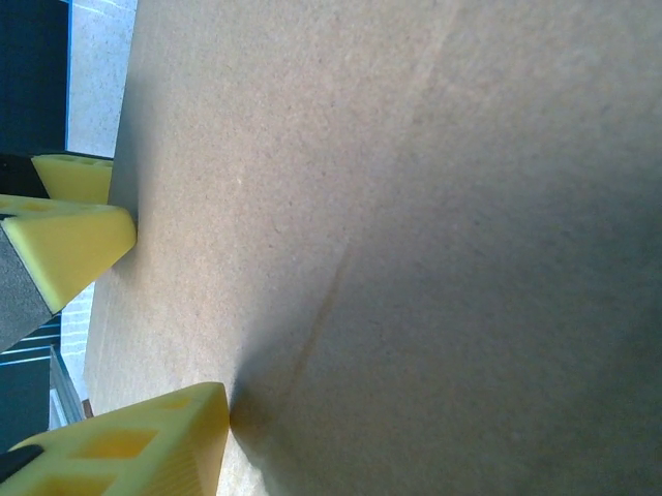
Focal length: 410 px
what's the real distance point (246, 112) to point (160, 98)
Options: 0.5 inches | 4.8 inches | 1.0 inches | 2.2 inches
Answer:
2.2 inches
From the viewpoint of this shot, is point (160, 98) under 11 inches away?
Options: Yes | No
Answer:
Yes
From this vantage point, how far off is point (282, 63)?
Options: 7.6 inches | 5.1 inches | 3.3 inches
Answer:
3.3 inches
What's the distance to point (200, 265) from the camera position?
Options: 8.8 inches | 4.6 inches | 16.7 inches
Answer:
4.6 inches
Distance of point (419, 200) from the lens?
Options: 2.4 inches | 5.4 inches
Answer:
2.4 inches
